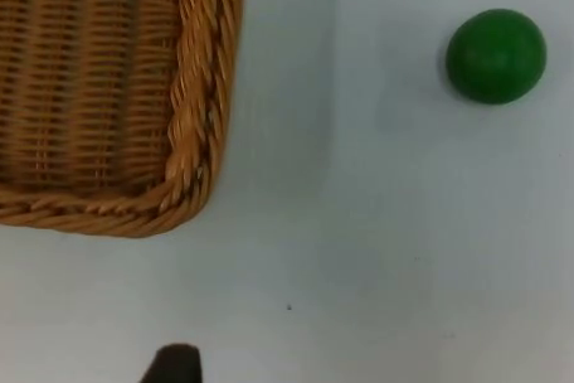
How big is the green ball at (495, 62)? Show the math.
Actual size ~ 4.3 cm
Edges: (495, 9), (495, 105)
Size in the image = 105 - 9 = 96 px
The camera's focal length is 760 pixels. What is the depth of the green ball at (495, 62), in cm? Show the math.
Distance = focal length * actual size / size in the image = 760 * 4.3 / 96 = 34.0 cm
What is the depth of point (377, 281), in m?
0.352
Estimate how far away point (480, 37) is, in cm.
34.5
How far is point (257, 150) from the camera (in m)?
0.373
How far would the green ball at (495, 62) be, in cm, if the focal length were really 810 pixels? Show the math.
Distance = focal length * actual size / size in the image = 810 * 4.3 / 96 = 36.3 cm
